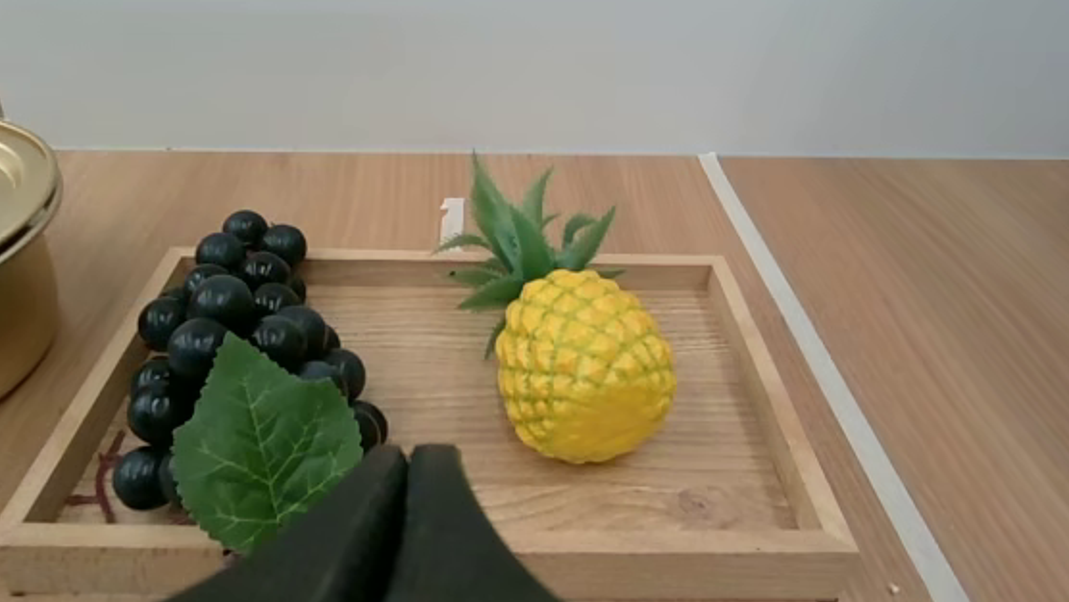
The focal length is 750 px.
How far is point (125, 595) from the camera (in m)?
0.231
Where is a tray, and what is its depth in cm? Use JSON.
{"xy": [781, 443], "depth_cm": 26.4}
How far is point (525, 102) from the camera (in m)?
0.468
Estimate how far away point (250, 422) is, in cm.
21.9
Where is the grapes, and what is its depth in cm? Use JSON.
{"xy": [233, 314], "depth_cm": 24.9}
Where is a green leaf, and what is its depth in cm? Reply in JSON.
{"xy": [264, 447], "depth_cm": 21.9}
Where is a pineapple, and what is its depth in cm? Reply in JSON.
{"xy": [587, 368], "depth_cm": 23.4}
